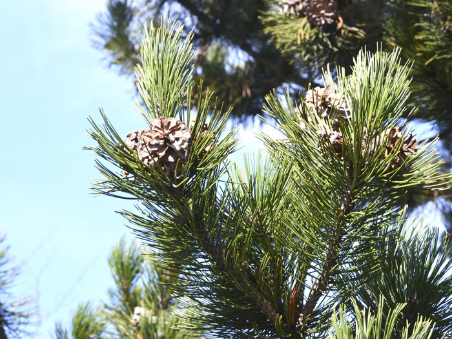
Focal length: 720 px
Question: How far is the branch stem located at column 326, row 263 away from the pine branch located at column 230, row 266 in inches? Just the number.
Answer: 4.4

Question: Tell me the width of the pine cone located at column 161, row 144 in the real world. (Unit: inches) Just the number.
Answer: 2.2

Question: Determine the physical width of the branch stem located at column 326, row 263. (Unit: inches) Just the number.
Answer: 0.5

